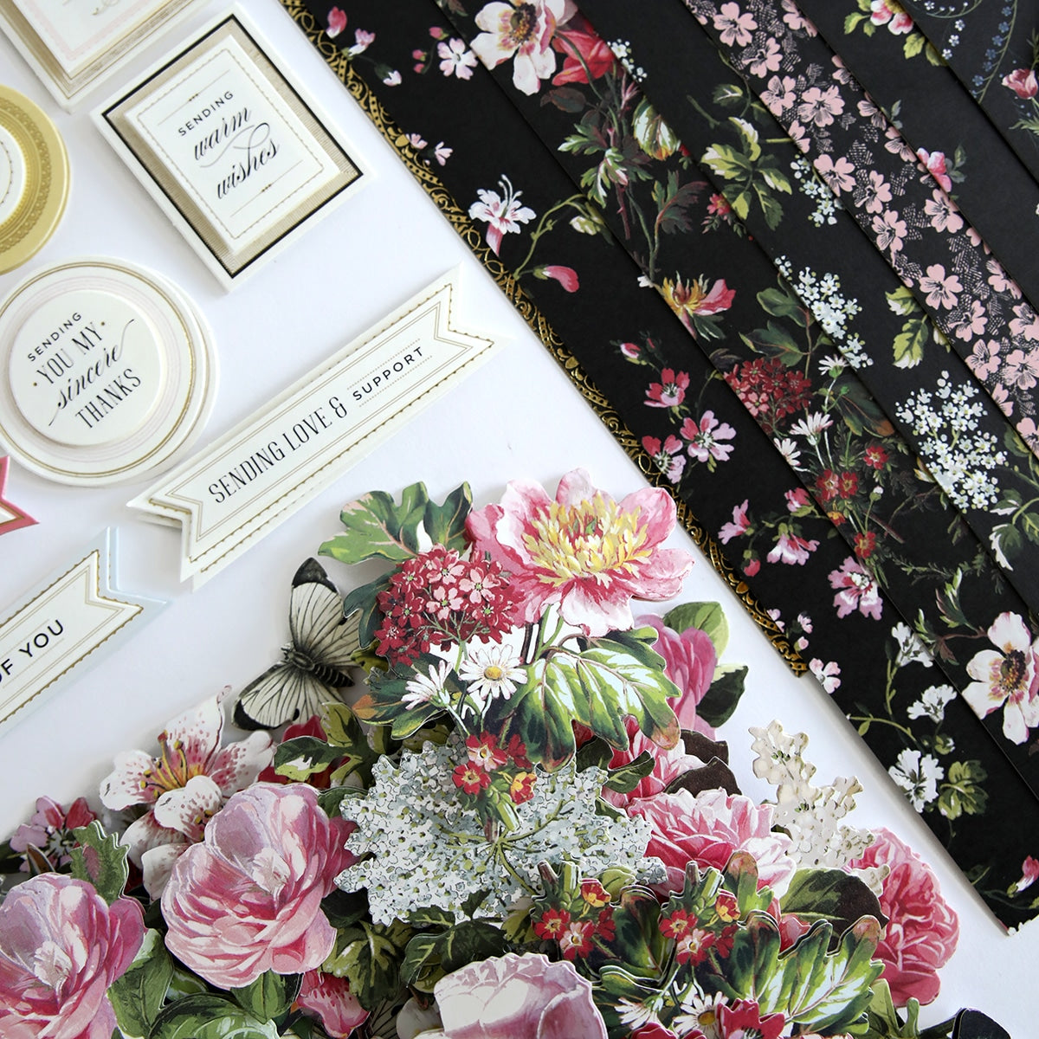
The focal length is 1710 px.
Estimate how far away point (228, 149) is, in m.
0.372
